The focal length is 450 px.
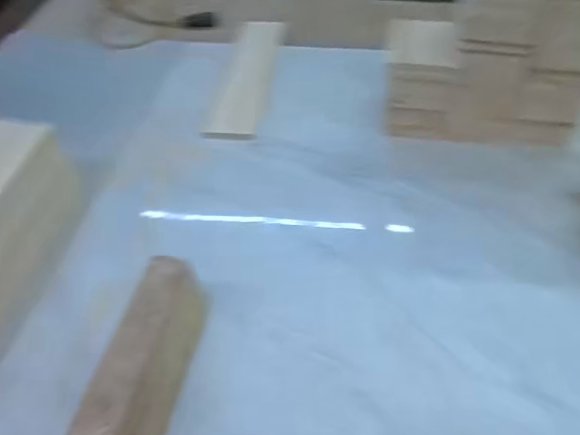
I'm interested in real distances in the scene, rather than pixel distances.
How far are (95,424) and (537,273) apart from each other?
0.500 m

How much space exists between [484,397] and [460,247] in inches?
7.16

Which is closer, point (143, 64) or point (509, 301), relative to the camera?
point (509, 301)

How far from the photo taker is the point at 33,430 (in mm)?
488

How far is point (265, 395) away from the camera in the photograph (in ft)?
1.556

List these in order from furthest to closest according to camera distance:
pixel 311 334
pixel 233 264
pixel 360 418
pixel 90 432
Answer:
pixel 233 264
pixel 311 334
pixel 360 418
pixel 90 432

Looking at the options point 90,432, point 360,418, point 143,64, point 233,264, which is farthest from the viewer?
point 143,64

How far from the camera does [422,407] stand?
458 mm

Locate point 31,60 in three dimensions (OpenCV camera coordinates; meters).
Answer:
(-0.441, -0.268, 0.777)

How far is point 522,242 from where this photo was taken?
56.0 centimetres

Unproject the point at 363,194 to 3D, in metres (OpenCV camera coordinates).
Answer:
(0.102, -0.031, 0.626)

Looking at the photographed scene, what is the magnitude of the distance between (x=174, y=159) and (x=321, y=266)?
12.41 inches

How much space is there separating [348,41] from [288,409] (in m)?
1.203

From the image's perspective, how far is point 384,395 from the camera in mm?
466

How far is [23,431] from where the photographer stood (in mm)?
484

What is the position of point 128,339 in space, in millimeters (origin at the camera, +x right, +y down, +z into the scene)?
(-151, 115, 416)

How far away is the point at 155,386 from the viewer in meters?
0.428

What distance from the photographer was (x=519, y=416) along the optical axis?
1.480ft

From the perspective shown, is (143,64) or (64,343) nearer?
(64,343)

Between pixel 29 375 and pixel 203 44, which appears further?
pixel 203 44

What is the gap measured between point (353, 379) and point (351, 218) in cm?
21.5

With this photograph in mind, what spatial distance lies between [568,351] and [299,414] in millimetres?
298

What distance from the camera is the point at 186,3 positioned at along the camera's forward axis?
1164mm
